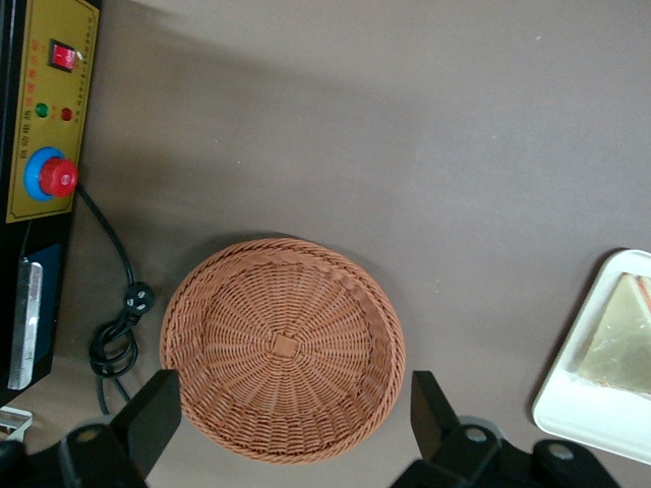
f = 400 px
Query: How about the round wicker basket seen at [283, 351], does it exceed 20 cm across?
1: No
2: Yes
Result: 2
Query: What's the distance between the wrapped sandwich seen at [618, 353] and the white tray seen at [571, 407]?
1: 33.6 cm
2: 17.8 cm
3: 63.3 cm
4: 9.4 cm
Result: 4
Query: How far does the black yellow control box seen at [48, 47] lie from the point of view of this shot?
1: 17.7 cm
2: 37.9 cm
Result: 2
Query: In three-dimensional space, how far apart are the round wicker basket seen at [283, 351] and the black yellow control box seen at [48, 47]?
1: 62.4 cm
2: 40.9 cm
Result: 2
